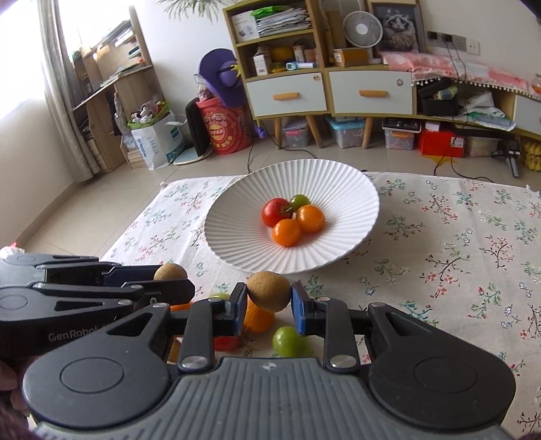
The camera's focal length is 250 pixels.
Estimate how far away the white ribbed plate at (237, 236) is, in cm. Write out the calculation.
True span ≈ 19.8 cm
Edges: (205, 234), (378, 199)
Span in the image = √((378 − 205)² + (234 − 199)²) = 177 px
Distance = focal length × true span ÷ span in the image = 250 × 19.8 ÷ 177 = 28.0 cm
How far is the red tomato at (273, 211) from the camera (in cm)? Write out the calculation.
True span ≈ 3.7 cm
Edges: (261, 218), (288, 205)
Span in the image = √((288 − 261)² + (218 − 205)²) = 30 px
Distance = focal length × true span ÷ span in the image = 250 × 3.7 ÷ 30 = 30.8 cm
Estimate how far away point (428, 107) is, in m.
0.798
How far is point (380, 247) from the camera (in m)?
0.261
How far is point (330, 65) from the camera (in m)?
0.895
